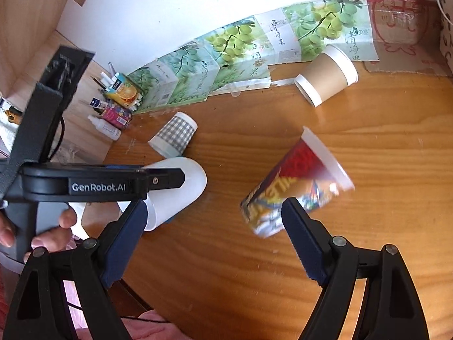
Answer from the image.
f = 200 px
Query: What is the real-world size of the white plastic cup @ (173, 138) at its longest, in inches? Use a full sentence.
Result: A ruler laid along the white plastic cup @ (173, 138) would read about 3.6in.
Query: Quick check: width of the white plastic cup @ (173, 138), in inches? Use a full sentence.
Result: The real width of the white plastic cup @ (173, 138) is roughly 2.3in.
